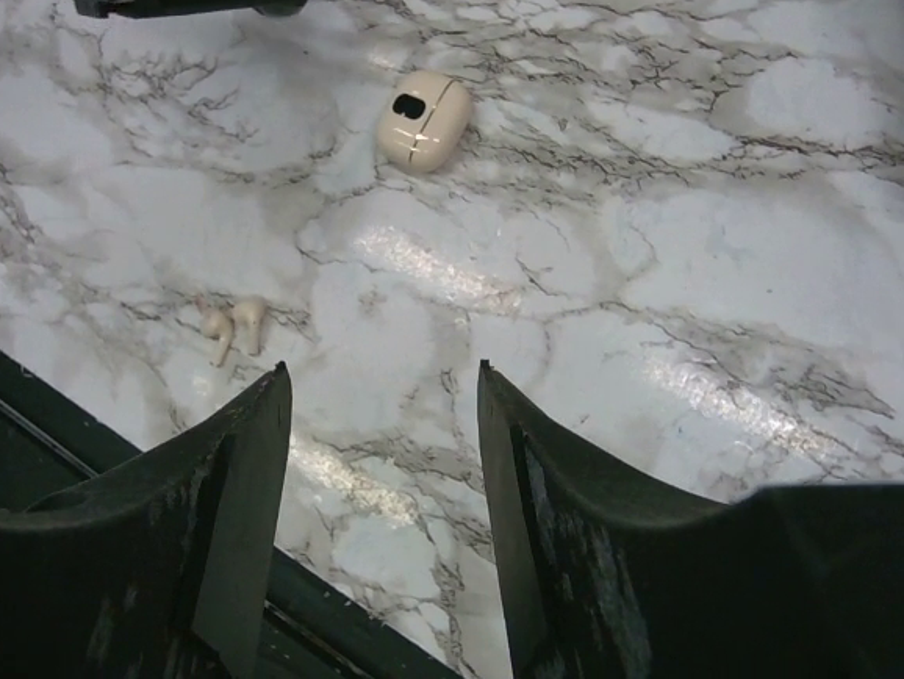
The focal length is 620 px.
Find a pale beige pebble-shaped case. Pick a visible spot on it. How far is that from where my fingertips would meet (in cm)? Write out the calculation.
Where the fingertips would meet: at (382, 388), depth ~ 14.9 cm
Pale beige pebble-shaped case: at (426, 116), depth ~ 32.4 cm
Forward = object depth - fingertip depth = 32.4 - 14.9 = 17.5 cm
Right of the fingertips ~ 1.6 cm
Down from the fingertips ~ -12.0 cm
Distance = sqrt(forward**2 + right**2 + down**2) = sqrt(17.5**2 + 1.6**2 + (-12.0)**2) = 21.3 cm
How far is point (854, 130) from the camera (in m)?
0.298
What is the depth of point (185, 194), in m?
0.379
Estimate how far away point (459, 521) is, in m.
0.310
